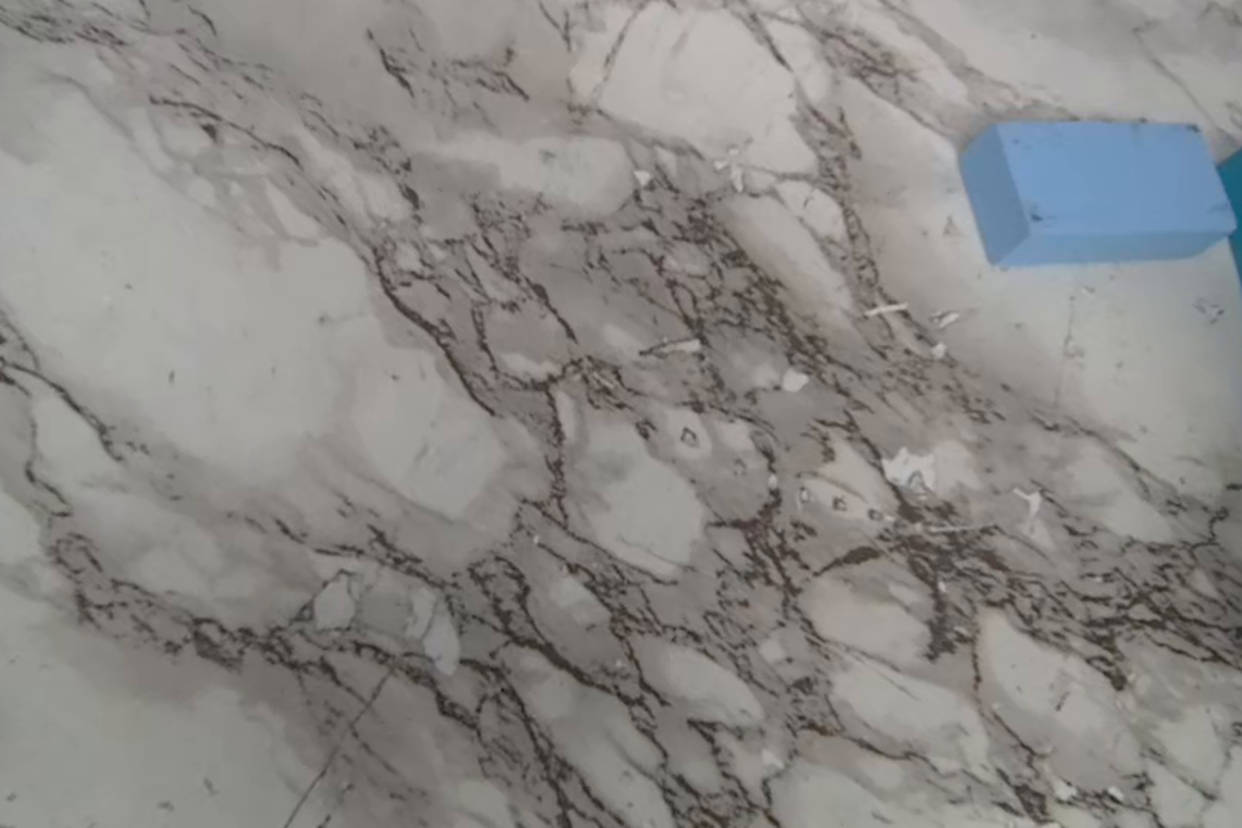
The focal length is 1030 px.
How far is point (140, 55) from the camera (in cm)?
20.7
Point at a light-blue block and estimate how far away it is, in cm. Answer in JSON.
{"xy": [1078, 186], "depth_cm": 23.7}
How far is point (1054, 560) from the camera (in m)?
0.219
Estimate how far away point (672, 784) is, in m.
0.185
